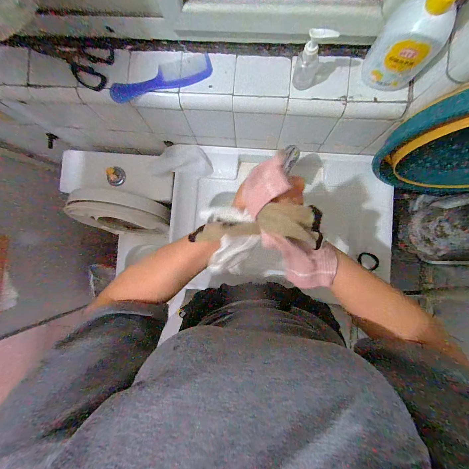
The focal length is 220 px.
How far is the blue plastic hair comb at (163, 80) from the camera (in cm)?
44.1
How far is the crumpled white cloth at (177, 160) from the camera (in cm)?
62.5
